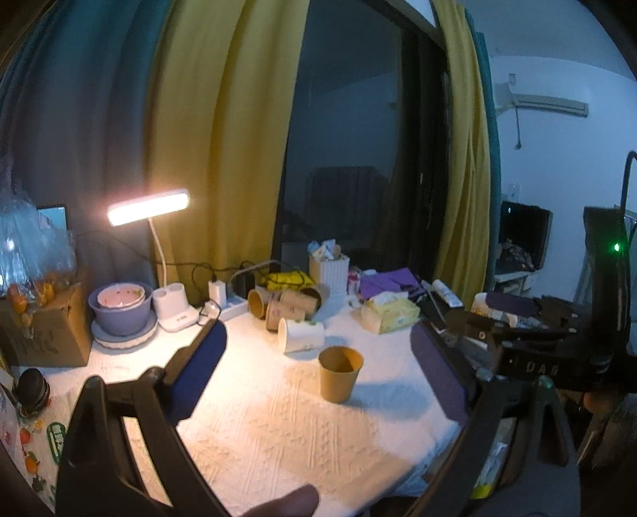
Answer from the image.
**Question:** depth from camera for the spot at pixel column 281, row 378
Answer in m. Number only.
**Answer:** 0.39

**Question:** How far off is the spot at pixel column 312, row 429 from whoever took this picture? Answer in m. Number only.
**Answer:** 0.29

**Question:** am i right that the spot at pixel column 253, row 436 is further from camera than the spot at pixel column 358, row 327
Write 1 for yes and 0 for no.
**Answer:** 0

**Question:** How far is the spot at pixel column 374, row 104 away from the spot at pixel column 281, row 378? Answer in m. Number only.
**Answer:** 1.23

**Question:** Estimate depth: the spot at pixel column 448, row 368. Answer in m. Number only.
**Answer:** 0.08

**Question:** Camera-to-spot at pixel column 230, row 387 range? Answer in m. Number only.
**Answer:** 0.35

